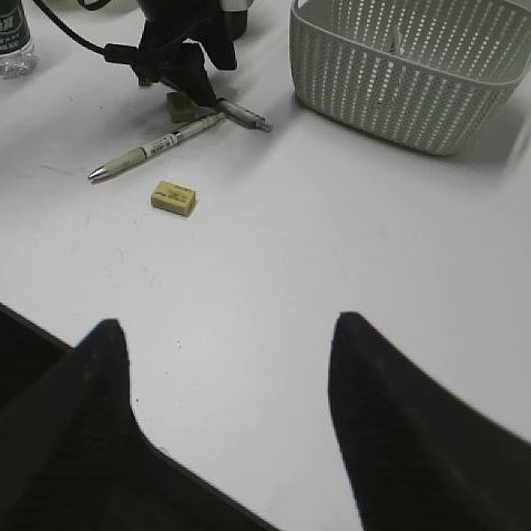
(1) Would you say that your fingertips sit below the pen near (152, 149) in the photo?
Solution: Yes.
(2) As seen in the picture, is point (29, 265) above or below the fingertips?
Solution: In the picture, point (29, 265) is above the fingertips.
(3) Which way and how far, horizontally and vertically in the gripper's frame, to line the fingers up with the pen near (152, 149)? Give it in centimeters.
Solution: Move 6.3 centimeters to the left and 4.9 centimeters down.
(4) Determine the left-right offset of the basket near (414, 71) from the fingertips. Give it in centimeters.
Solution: Maybe 15.2 centimeters to the right.
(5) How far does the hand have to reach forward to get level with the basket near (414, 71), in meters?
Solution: About 0.351 meters along the axis.
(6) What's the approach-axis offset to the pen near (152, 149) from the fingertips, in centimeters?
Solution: Around 37.2 centimeters forward.
